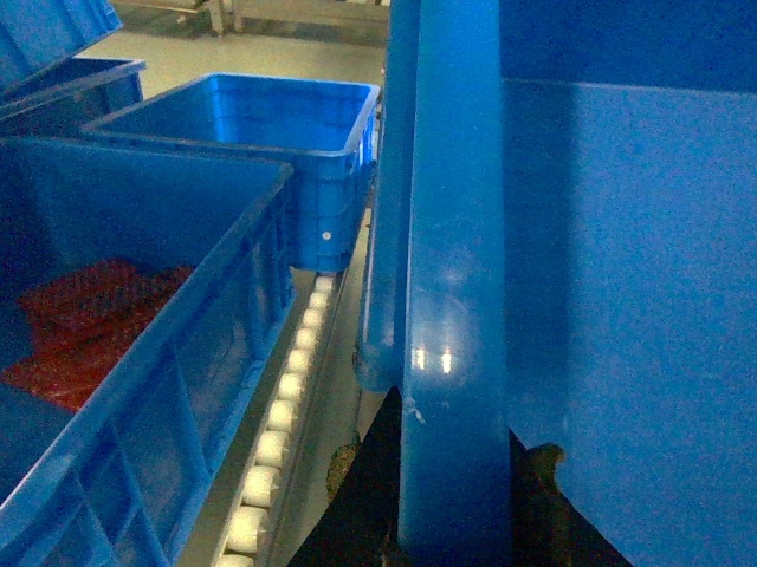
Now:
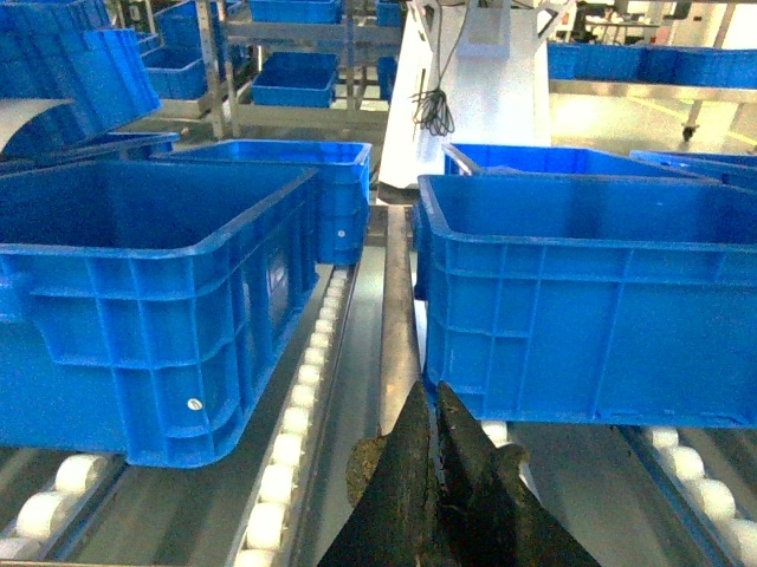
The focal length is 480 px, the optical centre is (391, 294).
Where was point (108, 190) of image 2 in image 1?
[32, 180]
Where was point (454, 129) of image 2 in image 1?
hidden
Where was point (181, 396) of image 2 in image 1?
out of view
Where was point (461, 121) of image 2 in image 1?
hidden
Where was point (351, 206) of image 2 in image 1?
[339, 204]
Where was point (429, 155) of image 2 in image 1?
hidden
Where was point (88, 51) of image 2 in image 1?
out of view
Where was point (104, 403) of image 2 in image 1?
out of view
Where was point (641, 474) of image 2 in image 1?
out of view
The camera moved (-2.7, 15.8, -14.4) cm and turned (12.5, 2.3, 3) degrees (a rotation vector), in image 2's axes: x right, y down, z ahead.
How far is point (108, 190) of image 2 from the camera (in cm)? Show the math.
In image 1: (32, 180)
Lens distortion: small
Without the rotation = (32, 180) rotated by (-12.5, -2.3, -3) degrees = (7, 304)
Disparity in y = 304 - 190 = 114 px
Pixels from centre = 304 - 294 = 10 px
Depth = (focal length · move down - pixels from centre · move ahead) / disparity = (480 · 15.8 - 10 · (-14.4)) / 114 = (7584 - (-144)) / 114 = 7728 / 114 = 67.8 cm
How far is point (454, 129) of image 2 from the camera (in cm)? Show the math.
In image 1: hidden, so can't triangulate
Depth ≈ 135.0 cm
